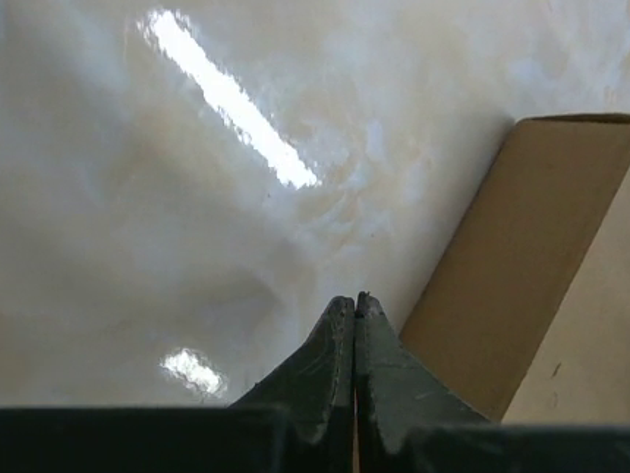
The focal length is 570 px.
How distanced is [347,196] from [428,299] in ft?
0.161

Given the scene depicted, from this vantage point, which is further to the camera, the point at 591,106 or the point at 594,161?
the point at 591,106

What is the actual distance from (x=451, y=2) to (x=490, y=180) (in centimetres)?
6.2

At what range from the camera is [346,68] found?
0.168 meters

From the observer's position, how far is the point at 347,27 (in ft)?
0.546

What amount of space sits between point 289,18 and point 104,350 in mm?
100

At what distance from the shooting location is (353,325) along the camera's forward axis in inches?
4.74

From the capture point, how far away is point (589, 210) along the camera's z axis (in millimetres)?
166

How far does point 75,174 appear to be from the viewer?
0.137m

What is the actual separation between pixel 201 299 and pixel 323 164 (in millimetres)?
52

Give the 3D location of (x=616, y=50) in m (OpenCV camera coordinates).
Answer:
(0.127, -0.079, 0.233)

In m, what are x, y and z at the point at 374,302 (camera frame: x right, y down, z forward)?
(0.015, 0.016, 0.139)

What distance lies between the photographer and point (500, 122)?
0.205 meters

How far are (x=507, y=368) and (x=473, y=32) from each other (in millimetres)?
112

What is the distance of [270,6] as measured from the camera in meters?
0.153

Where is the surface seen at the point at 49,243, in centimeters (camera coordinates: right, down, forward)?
(-6.2, 0.2, 13.6)

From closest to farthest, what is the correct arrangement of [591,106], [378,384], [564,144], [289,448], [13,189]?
[289,448] → [378,384] → [13,189] → [564,144] → [591,106]

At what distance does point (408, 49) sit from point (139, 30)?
0.269 feet

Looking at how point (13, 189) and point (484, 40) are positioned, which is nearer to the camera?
point (13, 189)

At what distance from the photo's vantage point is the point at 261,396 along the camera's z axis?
3.34 inches

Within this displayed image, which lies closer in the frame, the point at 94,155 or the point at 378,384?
the point at 378,384

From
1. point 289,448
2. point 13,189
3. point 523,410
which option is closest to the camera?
point 289,448

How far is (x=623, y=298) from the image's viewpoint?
17.3 cm
